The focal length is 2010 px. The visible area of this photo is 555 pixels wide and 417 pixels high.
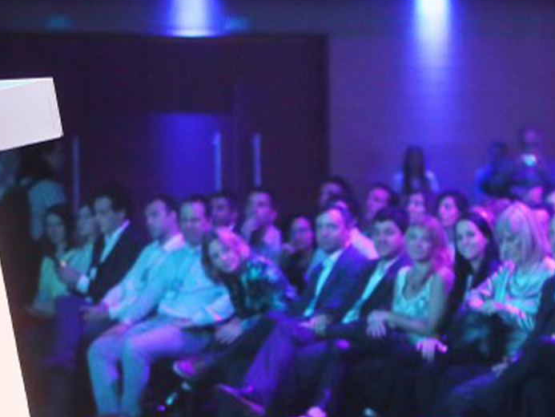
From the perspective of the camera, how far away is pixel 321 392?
873 centimetres

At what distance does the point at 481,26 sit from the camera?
1540 cm

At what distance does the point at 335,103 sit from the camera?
49.9 feet

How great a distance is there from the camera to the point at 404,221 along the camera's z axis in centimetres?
928

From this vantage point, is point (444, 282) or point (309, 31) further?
point (309, 31)

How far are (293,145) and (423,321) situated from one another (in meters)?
7.19

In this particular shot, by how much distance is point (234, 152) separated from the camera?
1545 cm

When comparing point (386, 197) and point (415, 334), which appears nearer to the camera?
point (415, 334)

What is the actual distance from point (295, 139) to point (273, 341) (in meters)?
6.59

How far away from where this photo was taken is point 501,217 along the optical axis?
323 inches

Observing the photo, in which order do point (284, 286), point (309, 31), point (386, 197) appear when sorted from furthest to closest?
1. point (309, 31)
2. point (386, 197)
3. point (284, 286)

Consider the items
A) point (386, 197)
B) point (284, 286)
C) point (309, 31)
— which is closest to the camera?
point (284, 286)

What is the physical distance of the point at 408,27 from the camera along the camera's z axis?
15276 millimetres

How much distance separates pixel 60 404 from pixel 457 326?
10.9 ft

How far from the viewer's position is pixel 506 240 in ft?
26.6

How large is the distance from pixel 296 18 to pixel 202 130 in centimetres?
113

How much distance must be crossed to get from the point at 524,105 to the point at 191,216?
5.72 m

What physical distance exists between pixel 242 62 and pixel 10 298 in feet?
13.3

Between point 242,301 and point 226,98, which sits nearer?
point 242,301

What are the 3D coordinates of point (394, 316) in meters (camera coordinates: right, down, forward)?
(0.49, 0.45, 8.40)

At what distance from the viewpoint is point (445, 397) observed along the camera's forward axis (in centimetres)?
791

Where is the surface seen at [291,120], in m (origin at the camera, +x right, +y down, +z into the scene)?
(0.10, -0.67, 15.39)

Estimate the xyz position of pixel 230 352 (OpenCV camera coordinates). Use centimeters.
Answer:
(-22, 67, 934)
